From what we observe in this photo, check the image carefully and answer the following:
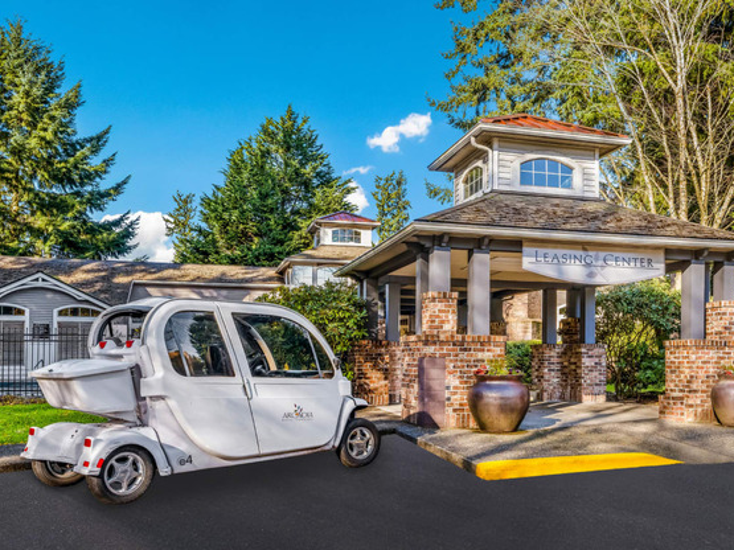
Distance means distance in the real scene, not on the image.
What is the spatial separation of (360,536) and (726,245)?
9.19m

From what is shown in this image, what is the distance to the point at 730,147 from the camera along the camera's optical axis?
22655 millimetres

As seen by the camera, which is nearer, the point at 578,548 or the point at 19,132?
the point at 578,548

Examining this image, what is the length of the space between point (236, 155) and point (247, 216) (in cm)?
654

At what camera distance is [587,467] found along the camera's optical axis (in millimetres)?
7448

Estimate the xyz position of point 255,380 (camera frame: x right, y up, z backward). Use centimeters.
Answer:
(-113, -107, -646)

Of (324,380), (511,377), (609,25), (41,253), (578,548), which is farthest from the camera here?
(41,253)

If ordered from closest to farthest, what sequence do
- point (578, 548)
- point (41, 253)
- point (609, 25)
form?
1. point (578, 548)
2. point (609, 25)
3. point (41, 253)

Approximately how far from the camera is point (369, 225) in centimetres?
2969

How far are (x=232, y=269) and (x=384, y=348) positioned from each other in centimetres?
1883

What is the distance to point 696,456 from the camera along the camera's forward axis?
799 cm

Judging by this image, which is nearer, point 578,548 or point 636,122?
point 578,548

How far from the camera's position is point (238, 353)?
6416 millimetres

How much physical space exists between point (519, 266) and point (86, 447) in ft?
34.8

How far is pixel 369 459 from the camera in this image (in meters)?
7.31

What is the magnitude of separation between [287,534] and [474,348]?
561 centimetres

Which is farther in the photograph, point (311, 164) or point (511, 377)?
point (311, 164)

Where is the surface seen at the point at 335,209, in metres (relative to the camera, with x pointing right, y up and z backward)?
(-1.97, 4.07, -39.41)

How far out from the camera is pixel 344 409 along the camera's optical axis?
715 cm

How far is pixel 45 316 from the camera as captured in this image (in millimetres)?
24022

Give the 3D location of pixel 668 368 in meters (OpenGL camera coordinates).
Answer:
(5.36, -1.66, -11.17)

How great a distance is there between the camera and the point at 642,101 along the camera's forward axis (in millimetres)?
23761

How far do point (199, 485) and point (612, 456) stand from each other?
4856 millimetres
